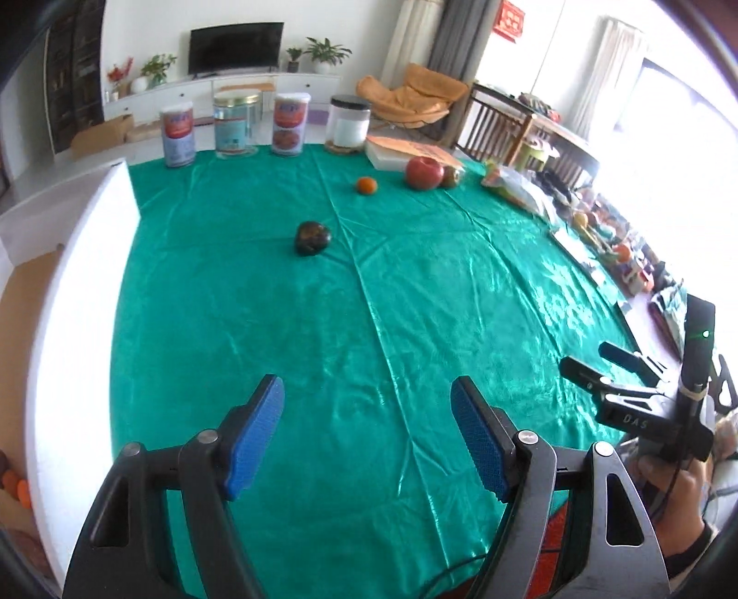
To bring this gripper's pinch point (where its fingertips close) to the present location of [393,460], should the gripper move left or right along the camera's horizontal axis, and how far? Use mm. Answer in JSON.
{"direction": "right", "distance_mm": 22}

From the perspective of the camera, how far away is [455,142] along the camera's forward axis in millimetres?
2128

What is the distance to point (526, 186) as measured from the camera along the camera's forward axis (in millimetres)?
532

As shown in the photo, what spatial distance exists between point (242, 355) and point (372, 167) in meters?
0.42

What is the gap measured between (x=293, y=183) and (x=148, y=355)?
1.066 ft

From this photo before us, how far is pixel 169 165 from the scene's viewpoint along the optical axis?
0.38m

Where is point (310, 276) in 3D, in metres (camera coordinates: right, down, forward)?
(-0.058, -0.030, 0.297)

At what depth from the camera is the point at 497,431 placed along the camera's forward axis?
7.9 centimetres

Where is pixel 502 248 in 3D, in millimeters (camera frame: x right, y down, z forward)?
(221, -91, 417)

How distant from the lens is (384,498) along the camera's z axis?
17.8 centimetres

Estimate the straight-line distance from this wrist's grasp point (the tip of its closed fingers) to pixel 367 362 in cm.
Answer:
11.9

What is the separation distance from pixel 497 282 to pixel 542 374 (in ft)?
0.46

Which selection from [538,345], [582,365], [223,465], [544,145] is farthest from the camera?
[544,145]

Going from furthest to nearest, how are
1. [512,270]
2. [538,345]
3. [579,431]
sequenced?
[512,270] → [538,345] → [579,431]

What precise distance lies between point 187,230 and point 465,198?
0.47 meters

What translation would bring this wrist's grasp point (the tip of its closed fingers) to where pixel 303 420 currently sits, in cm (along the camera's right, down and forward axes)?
(-4.8, 5.6, 7.4)

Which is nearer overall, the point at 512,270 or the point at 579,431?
the point at 579,431

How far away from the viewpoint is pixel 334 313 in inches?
10.81

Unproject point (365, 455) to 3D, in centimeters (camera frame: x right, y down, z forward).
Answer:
(0.0, 11.6, 19.7)

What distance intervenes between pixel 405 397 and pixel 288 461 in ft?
0.36

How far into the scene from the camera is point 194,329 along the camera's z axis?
0.23 meters

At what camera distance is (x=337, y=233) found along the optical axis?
0.35 m

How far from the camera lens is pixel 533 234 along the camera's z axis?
1.592ft

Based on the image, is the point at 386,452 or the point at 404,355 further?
the point at 404,355

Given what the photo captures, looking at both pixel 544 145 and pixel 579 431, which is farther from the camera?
pixel 544 145

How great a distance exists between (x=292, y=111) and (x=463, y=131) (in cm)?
224.4

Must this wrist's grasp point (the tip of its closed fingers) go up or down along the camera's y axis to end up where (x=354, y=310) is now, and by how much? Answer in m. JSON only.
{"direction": "up", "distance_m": 0.029}
